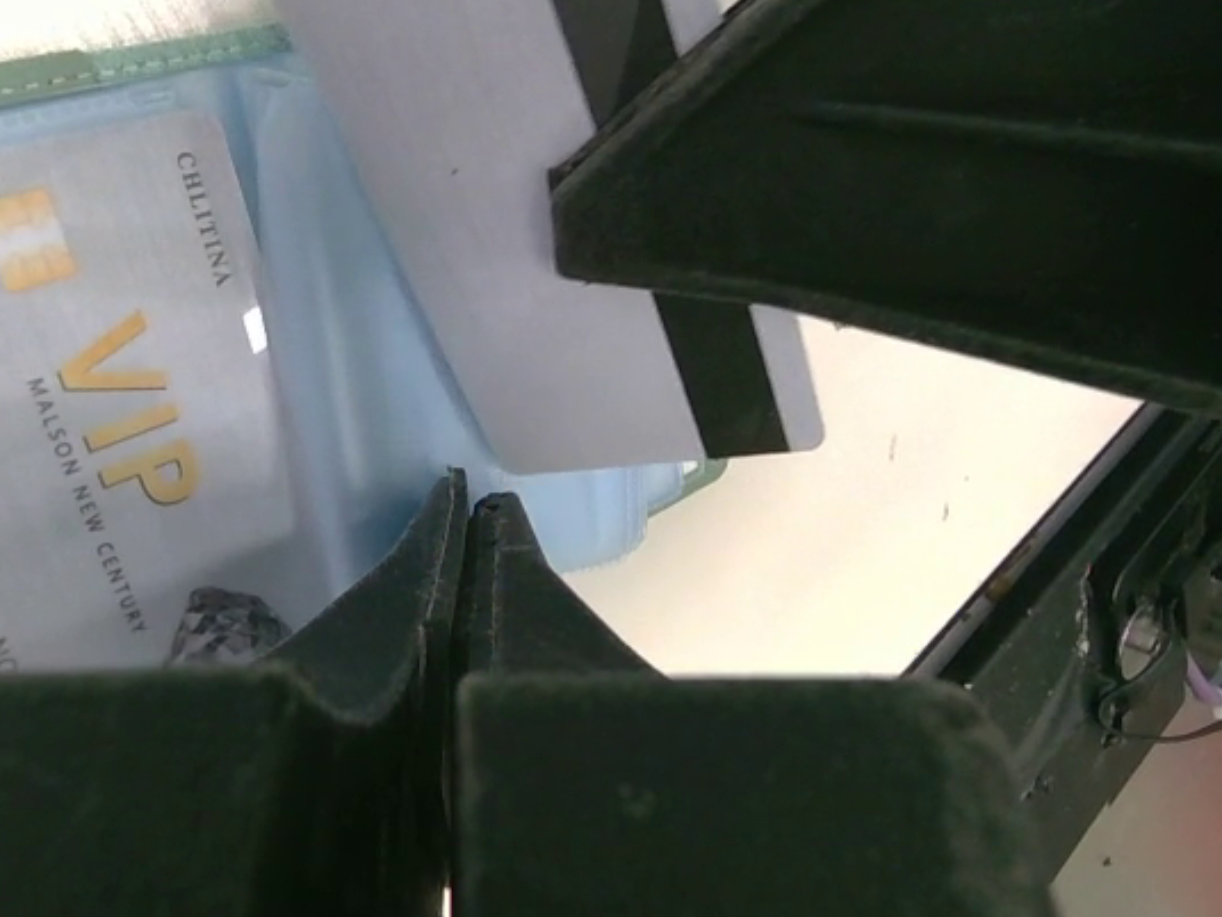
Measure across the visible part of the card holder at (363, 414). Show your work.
Actual size: about 7.9 cm
Edge pixels: (166, 46), (237, 598)
Size in pixels = sqrt((237 - 166)^2 + (598 - 46)^2) = 557 px
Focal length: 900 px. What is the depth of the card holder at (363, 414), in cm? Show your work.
Distance from the camera = focal length * actual size / size in pixels = 900 * 7.9 / 557 = 12.8 cm
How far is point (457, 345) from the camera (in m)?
0.134
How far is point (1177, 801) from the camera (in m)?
0.393
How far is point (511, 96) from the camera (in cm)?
10.9
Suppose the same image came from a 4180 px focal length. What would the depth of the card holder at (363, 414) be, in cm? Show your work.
Distance from the camera = focal length * actual size / size in pixels = 4180 * 7.9 / 557 = 59.3 cm
